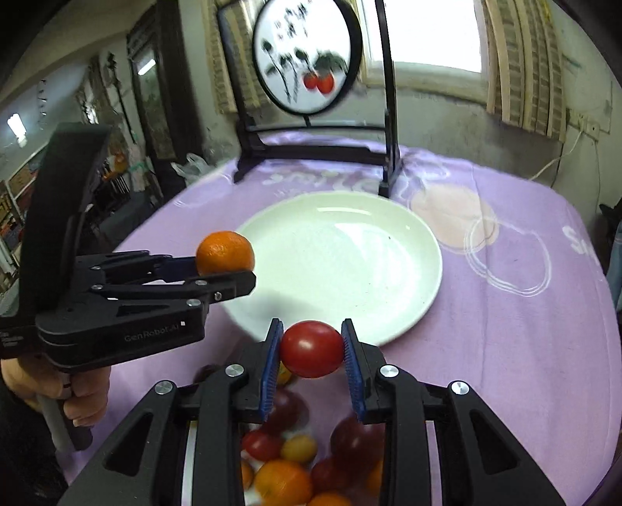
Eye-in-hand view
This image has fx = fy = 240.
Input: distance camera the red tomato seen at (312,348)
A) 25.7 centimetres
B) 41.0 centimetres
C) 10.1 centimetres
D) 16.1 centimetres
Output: C)
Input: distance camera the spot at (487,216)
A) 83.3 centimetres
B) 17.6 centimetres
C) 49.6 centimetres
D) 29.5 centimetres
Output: D)
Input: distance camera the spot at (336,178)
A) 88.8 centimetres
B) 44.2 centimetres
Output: B)
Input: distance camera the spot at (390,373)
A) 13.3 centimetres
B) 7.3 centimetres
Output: B)
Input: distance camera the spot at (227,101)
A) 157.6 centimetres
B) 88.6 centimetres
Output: B)
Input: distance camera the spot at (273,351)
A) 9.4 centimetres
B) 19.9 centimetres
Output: A)
